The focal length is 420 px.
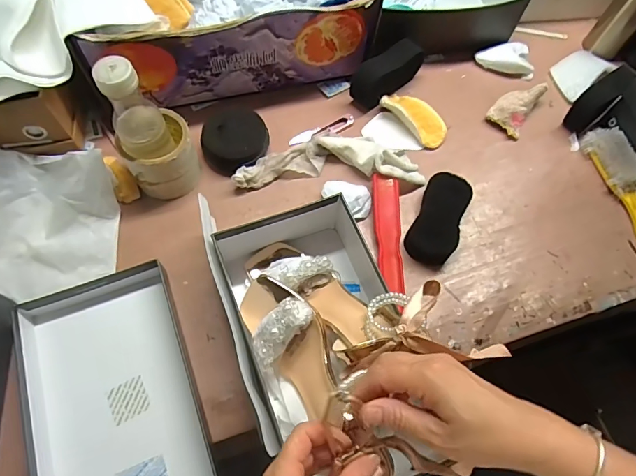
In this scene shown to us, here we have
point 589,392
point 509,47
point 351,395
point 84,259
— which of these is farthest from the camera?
point 589,392

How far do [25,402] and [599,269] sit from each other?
697mm

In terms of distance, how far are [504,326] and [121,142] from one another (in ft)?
1.683

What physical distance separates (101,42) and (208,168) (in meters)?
0.193

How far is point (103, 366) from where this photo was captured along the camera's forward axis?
0.472 meters

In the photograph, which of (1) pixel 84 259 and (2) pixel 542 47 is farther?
(2) pixel 542 47

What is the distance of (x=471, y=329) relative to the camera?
0.515 metres

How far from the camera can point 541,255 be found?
56.6 cm

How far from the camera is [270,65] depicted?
0.605m

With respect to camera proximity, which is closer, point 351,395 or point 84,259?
point 351,395

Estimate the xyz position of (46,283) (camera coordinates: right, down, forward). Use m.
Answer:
(-0.334, 0.055, 0.517)

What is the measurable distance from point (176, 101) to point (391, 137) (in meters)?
0.324

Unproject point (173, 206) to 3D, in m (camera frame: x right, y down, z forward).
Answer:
(-0.196, -0.043, 0.570)

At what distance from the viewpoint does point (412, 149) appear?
2.066 ft

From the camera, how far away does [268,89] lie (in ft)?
2.131

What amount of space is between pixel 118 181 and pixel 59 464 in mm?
335

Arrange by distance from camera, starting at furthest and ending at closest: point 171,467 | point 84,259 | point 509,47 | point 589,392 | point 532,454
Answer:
point 589,392, point 509,47, point 84,259, point 171,467, point 532,454

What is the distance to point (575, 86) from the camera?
0.663m

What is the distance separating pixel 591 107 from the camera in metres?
0.626

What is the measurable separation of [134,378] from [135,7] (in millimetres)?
463

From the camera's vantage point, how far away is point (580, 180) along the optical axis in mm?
619

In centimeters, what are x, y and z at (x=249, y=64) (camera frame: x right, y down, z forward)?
(-9.7, -24.4, 59.1)
